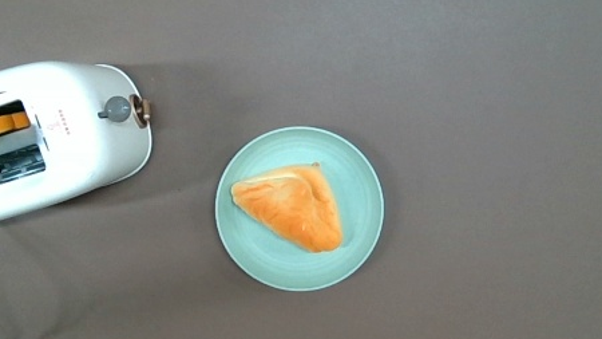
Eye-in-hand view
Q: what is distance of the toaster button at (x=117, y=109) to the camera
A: That's 19.0 in.
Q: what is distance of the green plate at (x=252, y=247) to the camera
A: That's 25.0 in.
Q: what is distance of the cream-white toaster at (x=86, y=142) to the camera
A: That's 18.3 in.
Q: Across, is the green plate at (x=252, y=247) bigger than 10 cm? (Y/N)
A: Y
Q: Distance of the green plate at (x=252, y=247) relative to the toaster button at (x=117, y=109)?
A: They're about 9.5 in apart.
